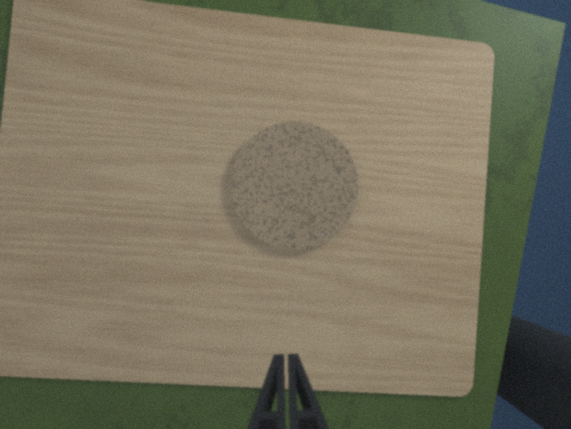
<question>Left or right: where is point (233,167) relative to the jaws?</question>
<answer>Left</answer>
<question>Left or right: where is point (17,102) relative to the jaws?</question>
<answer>Left</answer>
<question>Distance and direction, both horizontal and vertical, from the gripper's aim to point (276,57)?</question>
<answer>Left: 0.2 inches, up: 3.9 inches</answer>
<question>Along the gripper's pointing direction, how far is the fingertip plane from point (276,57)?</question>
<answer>~8.7 inches</answer>
